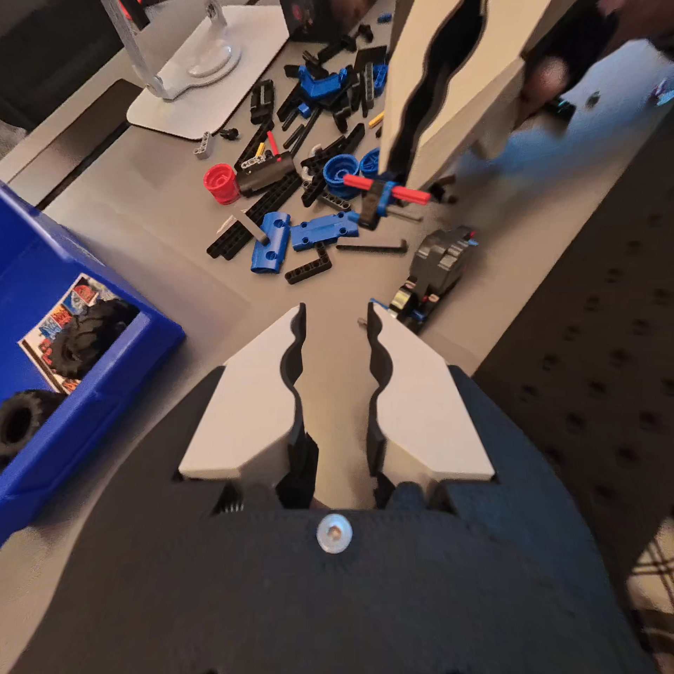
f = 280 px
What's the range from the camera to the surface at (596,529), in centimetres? 12.9 cm
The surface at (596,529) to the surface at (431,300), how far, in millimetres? 140 mm
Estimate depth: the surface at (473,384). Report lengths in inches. 3.4 in
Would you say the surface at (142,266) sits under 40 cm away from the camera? yes
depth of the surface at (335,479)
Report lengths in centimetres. 17.9 cm
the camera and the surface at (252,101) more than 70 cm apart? no
